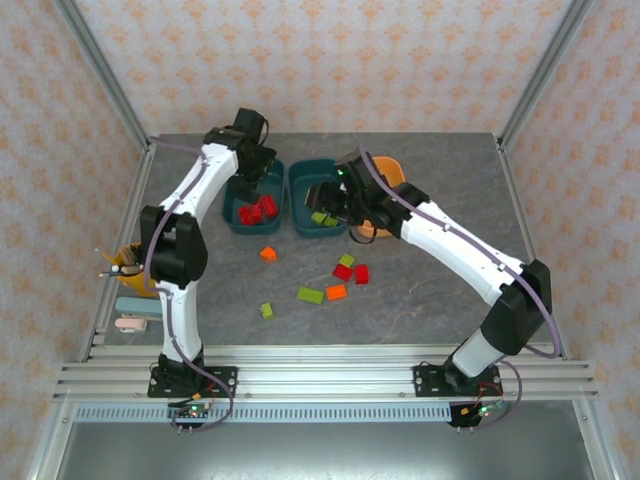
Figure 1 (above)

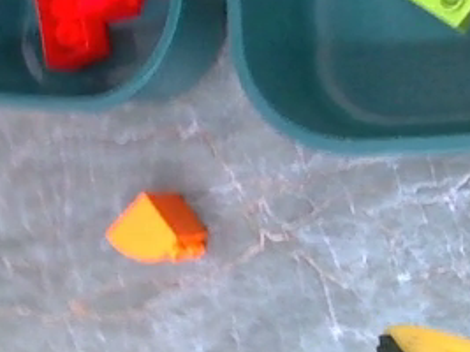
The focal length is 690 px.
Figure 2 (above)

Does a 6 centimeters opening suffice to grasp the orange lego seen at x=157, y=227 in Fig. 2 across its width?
yes

